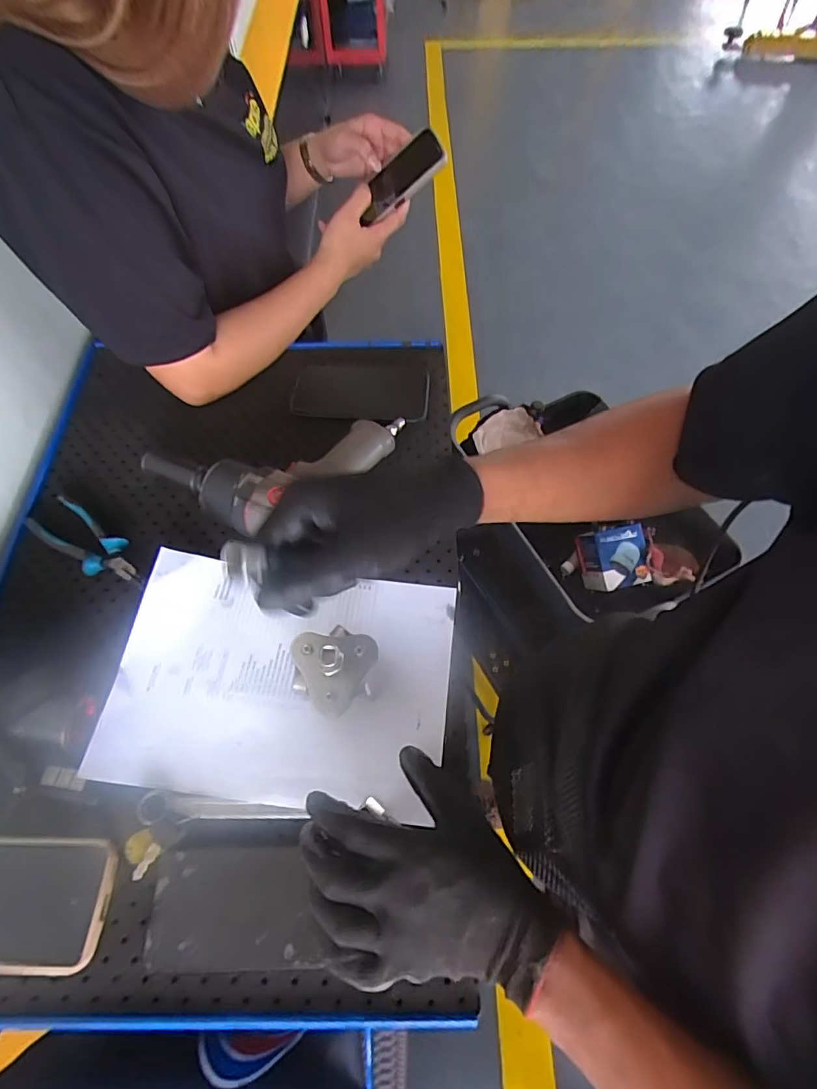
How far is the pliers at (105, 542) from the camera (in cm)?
51.7
